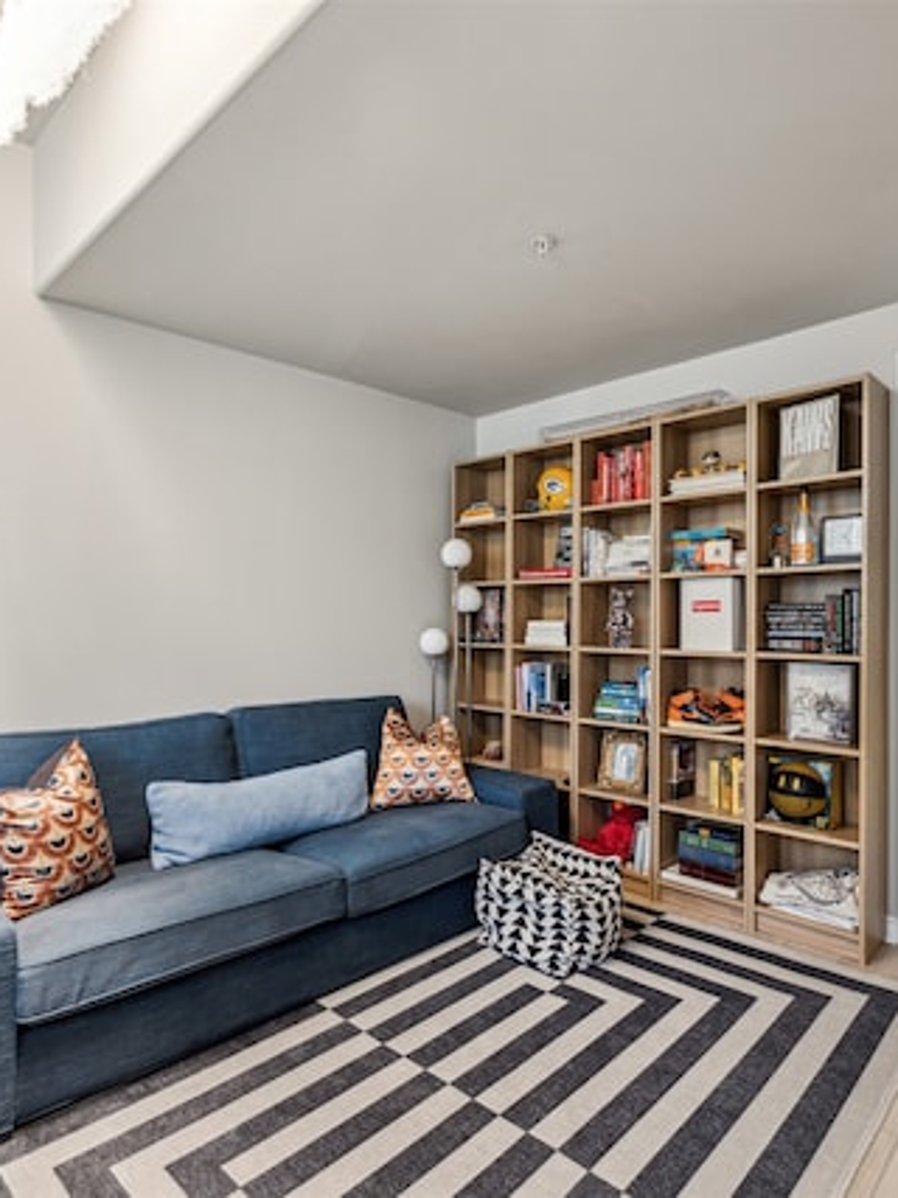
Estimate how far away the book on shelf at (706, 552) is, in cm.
293.6
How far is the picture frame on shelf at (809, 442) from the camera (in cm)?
264.8
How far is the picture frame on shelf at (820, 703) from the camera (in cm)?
265.0
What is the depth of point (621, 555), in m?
3.233
